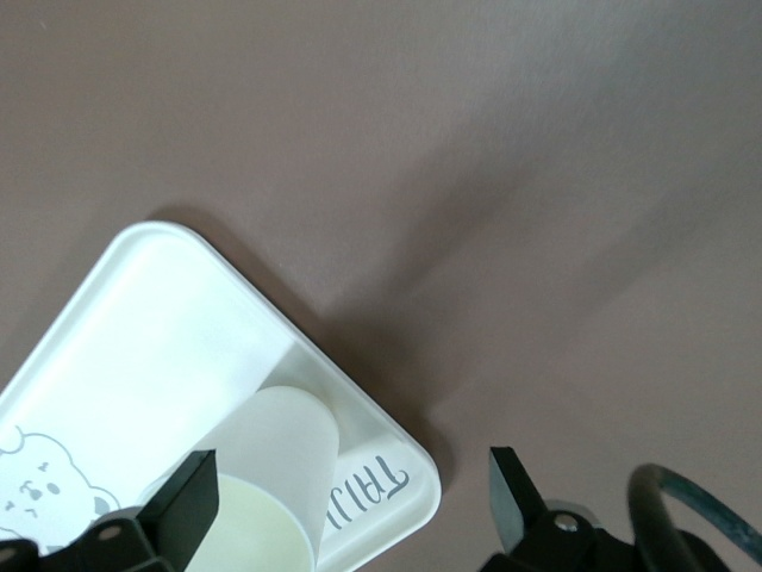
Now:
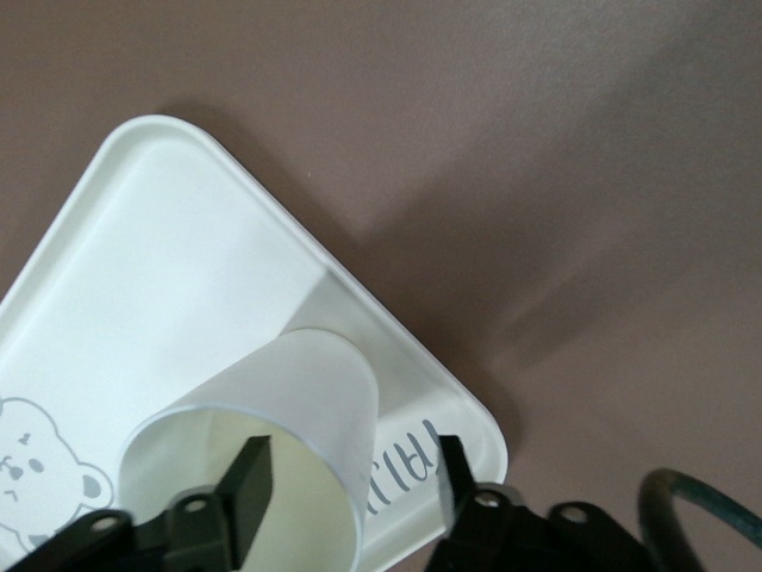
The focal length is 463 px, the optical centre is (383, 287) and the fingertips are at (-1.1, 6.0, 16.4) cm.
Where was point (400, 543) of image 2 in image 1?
[360, 553]
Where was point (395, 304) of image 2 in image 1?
[351, 365]
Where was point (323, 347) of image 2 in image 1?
[292, 400]
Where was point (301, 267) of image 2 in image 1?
[274, 338]
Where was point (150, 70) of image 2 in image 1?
[150, 182]
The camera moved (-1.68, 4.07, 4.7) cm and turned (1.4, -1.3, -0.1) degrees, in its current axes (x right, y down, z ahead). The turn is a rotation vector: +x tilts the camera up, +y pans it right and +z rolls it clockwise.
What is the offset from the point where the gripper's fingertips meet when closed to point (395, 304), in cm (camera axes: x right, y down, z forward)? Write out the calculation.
Match in image 1: (351, 365)
Lens distortion: small
With the camera's turn undone = (351, 365) rotated by (-1.4, 1.3, 0.1) degrees = (361, 377)
Shift in y = 377 - 304 = 73 px
Pixels from centre = 377 - 287 = 90 px
Depth = (focal length * move down - pixels from centre * move ahead) / shift = (463 * 4.07 - 90 * 4.7) / 73 = (1884.41 - 423) / 73 = 1461.41 / 73 = 20.0 cm
Right of the camera = (x - centre x) * depth / focal length = (395 - 383) * 20.0 / 463 = 0.5 cm
Down from the camera = (y - centre y) * depth / focal length = (304 - 287) * 20.0 / 463 = 0.7 cm
From the fingertips = (right, down, depth) - fingertips = (0.5, 0.7, 20.0) - (-1.1, 6.0, 16.4) = (1.6, -5.3, 3.6) cm
Between the fingers? no
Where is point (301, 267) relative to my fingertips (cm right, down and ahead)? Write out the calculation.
Match in image 1: (274, 338)
Lens distortion: small
With the camera's turn undone = (274, 338) rotated by (-1.4, 1.3, 0.1) degrees = (285, 349)
Shift in y = 349 - 267 = 82 px
Pixels from centre = 349 - 287 = 62 px
Depth = (focal length * move down - pixels from centre * move ahead) / shift = (463 * 4.07 - 62 * 4.7) / 82 = (1884.41 - 291.4) / 82 = 1593.01 / 82 = 19.4 cm
Right of the camera = (x - centre x) * depth / focal length = (301 - 383) * 19.4 / 463 = -3.4 cm
Down from the camera = (y - centre y) * depth / focal length = (267 - 287) * 19.4 / 463 = -0.8 cm
From the fingertips = (right, down, depth) - fingertips = (-3.4, -0.8, 19.4) - (-1.1, 6.0, 16.4) = (-2.3, -6.8, 3.0) cm
Between the fingers? no
